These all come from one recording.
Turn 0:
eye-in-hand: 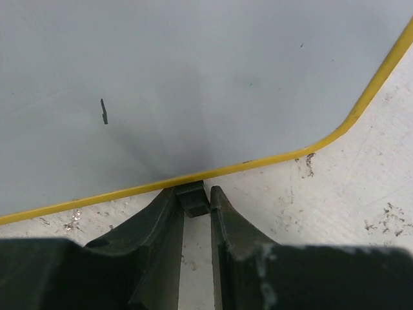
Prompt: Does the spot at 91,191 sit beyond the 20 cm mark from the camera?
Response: No.

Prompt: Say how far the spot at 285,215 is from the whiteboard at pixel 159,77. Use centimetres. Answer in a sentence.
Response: The spot at 285,215 and the whiteboard at pixel 159,77 sit about 10.6 cm from each other.

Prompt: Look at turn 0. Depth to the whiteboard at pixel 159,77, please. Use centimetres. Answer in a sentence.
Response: The depth of the whiteboard at pixel 159,77 is 15.2 cm.

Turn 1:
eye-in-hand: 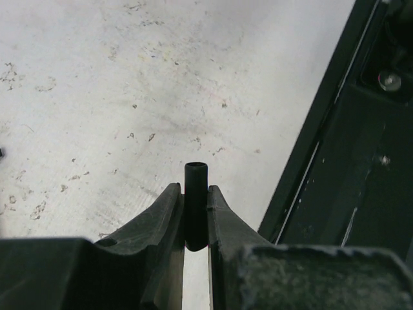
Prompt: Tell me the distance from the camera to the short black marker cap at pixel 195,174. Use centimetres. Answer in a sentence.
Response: In this image, the depth of the short black marker cap at pixel 195,174 is roughly 12.4 cm.

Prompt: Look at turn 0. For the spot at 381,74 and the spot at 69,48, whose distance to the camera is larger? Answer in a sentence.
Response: As for the spot at 381,74 and the spot at 69,48, the farther away is the spot at 381,74.

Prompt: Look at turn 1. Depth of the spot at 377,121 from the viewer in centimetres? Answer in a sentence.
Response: The estimated depth of the spot at 377,121 from the camera is 34.9 cm.

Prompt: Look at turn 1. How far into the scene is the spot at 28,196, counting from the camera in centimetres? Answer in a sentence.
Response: The spot at 28,196 sits 30.5 cm from the camera.

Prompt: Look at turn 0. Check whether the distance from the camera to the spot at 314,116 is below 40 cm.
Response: Yes.

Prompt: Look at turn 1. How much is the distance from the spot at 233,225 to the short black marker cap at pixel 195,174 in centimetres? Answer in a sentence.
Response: The vector from the spot at 233,225 to the short black marker cap at pixel 195,174 has a length of 4.0 cm.

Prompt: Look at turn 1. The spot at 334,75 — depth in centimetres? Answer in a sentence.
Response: The range from the camera to the spot at 334,75 is 36.4 cm.

